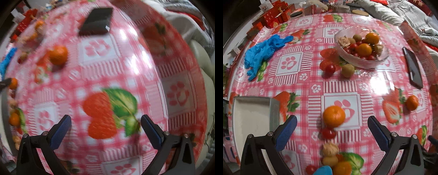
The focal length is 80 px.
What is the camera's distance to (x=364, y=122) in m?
0.14

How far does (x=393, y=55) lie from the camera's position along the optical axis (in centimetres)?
20.4

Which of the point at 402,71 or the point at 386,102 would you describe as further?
the point at 402,71

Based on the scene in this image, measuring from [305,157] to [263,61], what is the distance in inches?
11.94

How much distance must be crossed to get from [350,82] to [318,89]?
69 millimetres

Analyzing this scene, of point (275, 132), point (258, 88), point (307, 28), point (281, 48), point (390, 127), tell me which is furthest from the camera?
point (307, 28)

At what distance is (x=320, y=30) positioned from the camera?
0.25m

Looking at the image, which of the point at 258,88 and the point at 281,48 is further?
the point at 281,48

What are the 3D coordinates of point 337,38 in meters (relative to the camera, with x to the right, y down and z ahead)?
(0.013, -0.103, 0.159)

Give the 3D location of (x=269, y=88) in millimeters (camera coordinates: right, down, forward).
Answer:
(-160, 0, 178)

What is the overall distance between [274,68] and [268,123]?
5.80 inches

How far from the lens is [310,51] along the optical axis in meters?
0.21

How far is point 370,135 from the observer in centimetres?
13.4

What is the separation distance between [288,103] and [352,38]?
21.7 centimetres

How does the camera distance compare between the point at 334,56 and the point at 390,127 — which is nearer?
the point at 390,127

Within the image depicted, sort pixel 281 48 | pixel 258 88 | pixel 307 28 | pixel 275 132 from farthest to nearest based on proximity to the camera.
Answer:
1. pixel 307 28
2. pixel 281 48
3. pixel 258 88
4. pixel 275 132

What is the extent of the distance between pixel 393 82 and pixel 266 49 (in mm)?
387

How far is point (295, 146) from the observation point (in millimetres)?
131

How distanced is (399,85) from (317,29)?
1.042 feet

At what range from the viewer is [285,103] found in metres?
0.16

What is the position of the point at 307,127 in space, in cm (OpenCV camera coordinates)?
(-4.4, 7.5, 14.5)

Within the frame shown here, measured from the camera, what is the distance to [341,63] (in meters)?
0.19

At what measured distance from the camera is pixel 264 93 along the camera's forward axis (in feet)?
0.57
